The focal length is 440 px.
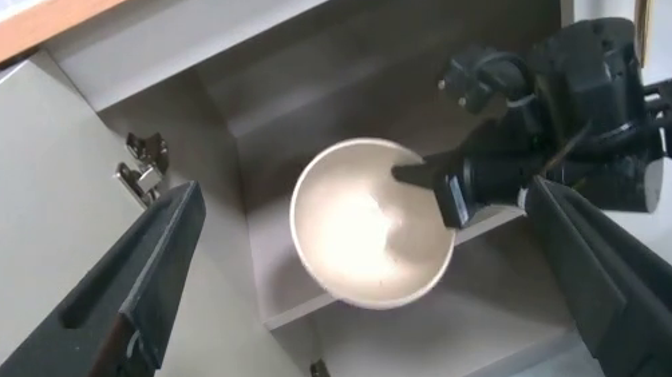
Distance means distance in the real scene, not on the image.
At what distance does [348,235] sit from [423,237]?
70 millimetres

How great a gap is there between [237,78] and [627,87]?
0.70 meters

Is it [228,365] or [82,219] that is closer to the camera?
[82,219]

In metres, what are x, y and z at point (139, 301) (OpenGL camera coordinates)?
(-0.038, -0.022, -0.083)

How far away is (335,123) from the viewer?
0.76 m

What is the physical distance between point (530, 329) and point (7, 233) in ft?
2.29

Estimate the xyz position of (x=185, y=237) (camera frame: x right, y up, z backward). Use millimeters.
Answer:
(-38, -12, -110)

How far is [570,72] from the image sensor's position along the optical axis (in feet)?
0.84

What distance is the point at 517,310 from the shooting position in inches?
27.87

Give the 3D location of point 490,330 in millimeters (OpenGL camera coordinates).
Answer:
(249, -230, -694)

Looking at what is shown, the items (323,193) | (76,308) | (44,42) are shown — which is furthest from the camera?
(323,193)

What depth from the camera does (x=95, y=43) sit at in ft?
1.02

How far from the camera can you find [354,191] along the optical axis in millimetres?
427

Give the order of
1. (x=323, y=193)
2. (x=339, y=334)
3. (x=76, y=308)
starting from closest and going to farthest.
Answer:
(x=76, y=308) → (x=323, y=193) → (x=339, y=334)

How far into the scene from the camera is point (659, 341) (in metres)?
0.07

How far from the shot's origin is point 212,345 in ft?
1.14

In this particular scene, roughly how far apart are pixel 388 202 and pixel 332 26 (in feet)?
1.67

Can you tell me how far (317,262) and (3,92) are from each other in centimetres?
25.0

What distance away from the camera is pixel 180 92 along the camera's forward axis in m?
0.60

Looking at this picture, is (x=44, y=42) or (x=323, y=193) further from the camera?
(x=323, y=193)

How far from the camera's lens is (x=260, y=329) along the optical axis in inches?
18.66

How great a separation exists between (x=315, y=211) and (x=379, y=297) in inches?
3.91

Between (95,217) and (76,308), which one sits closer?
(76,308)
